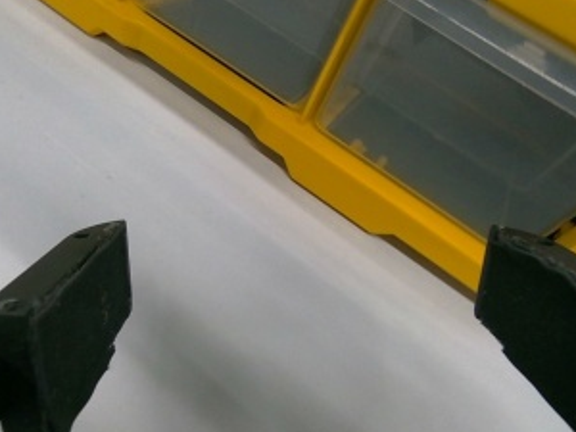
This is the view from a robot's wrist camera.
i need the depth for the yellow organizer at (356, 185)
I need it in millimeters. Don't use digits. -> One hundred ninety-five millimetres.
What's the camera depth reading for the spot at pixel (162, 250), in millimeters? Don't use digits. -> One hundred fifty-nine millimetres.
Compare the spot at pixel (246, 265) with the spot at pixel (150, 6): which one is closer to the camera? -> The spot at pixel (246, 265).
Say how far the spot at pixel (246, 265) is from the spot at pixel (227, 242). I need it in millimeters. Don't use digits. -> Thirteen millimetres.
